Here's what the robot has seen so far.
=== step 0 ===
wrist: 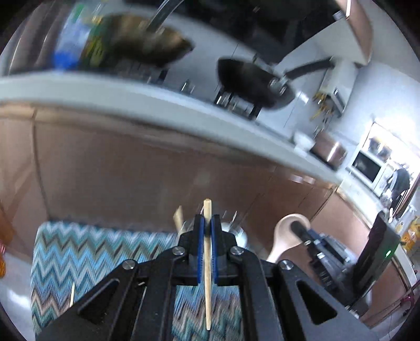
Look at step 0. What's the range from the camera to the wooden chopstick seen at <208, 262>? 11.8 cm.
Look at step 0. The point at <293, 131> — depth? 110.3 cm.
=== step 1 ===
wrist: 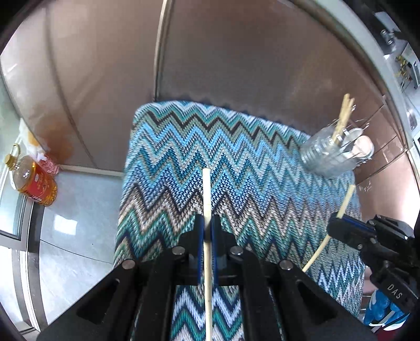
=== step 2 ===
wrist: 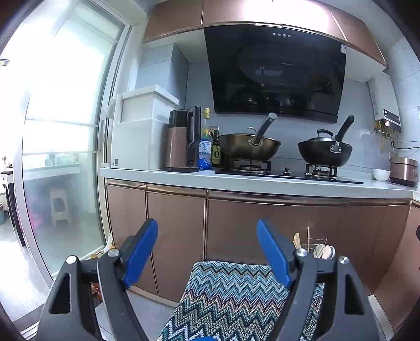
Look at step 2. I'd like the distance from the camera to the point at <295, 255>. 7.1 cm.
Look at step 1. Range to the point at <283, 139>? 32.9 cm.
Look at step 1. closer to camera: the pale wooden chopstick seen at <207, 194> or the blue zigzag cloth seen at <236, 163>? The pale wooden chopstick.
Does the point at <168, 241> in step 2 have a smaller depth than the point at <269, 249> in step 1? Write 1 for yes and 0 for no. 0
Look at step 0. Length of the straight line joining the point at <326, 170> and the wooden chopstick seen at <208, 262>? 61.0 cm.
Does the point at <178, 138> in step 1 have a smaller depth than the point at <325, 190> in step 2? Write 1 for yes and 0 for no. 1
